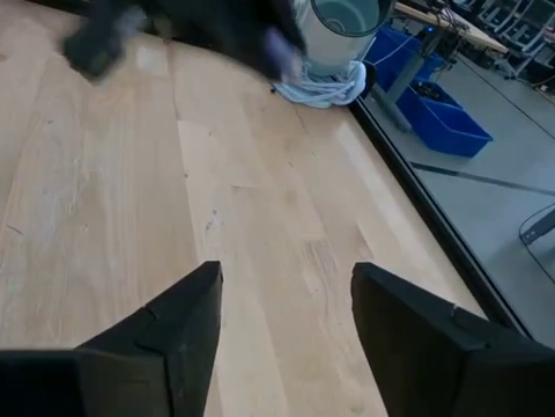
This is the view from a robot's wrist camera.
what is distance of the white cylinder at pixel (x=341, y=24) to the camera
21.3 in
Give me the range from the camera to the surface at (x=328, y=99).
23.1 in
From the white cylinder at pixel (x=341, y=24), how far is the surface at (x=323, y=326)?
16.9 in
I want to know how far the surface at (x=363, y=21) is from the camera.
20.5 in
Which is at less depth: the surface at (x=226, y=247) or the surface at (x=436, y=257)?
the surface at (x=226, y=247)
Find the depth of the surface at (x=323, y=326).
12.1 in
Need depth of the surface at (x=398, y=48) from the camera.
123.6 in
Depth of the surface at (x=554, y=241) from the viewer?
106.3 in
